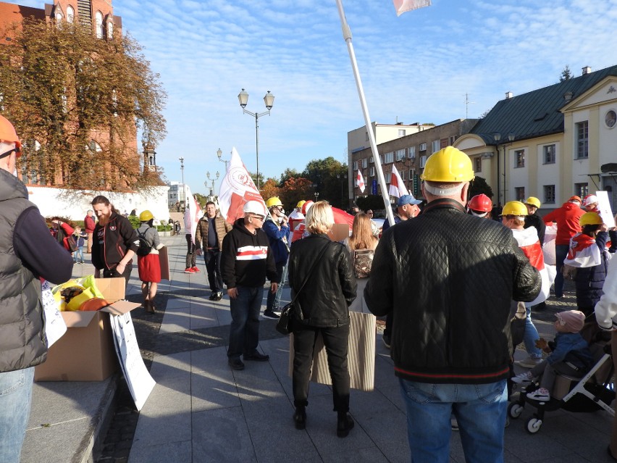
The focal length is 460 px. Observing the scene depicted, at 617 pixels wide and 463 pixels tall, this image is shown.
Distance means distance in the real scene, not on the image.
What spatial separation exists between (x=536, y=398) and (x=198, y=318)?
539cm

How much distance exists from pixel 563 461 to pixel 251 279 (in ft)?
10.5

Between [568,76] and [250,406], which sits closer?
[250,406]

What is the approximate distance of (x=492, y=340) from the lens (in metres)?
2.02

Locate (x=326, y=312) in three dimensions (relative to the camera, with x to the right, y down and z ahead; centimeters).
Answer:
(14, 63, 358)

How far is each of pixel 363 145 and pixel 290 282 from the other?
71396 millimetres

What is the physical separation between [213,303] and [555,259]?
6.46 meters

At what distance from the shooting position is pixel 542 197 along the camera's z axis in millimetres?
37469

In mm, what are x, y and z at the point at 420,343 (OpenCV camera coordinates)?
(494, 496, 2041)

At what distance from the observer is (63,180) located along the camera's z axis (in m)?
30.5

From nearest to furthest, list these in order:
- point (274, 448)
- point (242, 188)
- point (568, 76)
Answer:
point (274, 448), point (242, 188), point (568, 76)

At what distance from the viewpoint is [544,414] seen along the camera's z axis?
3830 millimetres

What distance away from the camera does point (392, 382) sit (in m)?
4.63

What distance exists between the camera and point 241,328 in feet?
16.6

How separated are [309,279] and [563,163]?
38030 millimetres

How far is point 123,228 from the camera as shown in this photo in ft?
20.9

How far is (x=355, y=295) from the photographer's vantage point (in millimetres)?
3740

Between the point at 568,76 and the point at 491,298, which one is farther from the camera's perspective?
the point at 568,76

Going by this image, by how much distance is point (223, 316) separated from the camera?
302 inches

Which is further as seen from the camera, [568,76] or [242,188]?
[568,76]

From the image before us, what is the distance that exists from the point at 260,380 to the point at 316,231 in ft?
6.28

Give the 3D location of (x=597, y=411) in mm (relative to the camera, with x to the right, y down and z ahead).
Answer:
(2286, 1423, 3658)

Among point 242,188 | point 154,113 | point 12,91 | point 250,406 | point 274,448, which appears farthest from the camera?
point 154,113
